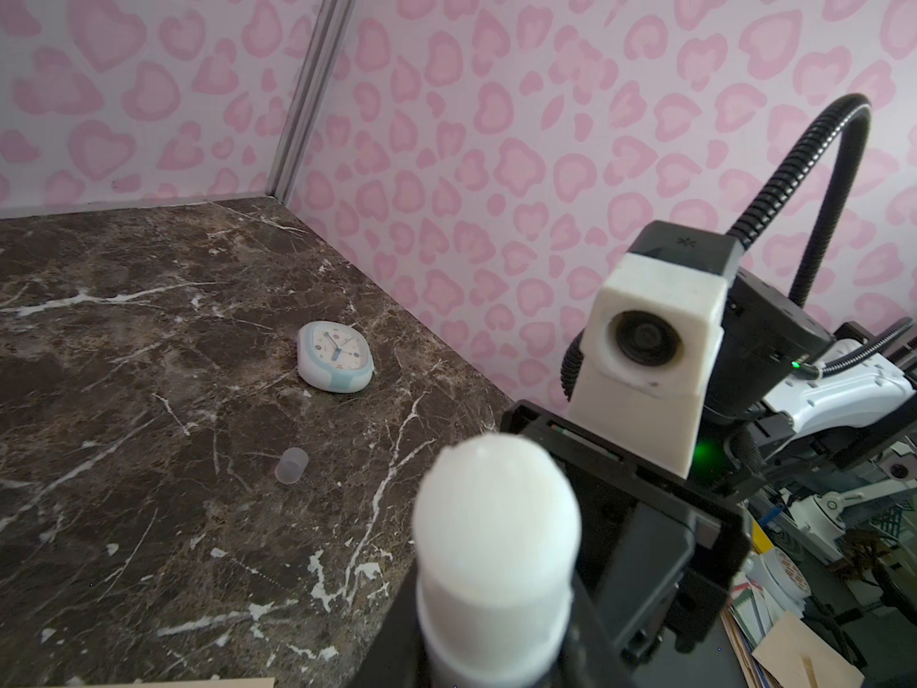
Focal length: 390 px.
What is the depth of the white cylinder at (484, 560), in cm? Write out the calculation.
True span ≈ 2.2 cm
Edge pixels: (417, 560), (575, 560)
Span in the image = 575 − 417 = 158 px
Distance = focal length × true span ÷ span in the image = 390 × 2.2 ÷ 158 = 5.4 cm
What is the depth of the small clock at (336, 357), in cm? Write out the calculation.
True span ≈ 9.1 cm
Edge pixels: (297, 357), (371, 357)
Span in the image = 371 − 297 = 74 px
Distance = focal length × true span ÷ span in the image = 390 × 9.1 ÷ 74 = 48.0 cm
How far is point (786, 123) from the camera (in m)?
0.544
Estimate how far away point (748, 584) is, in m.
0.717
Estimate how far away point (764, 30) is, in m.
0.517
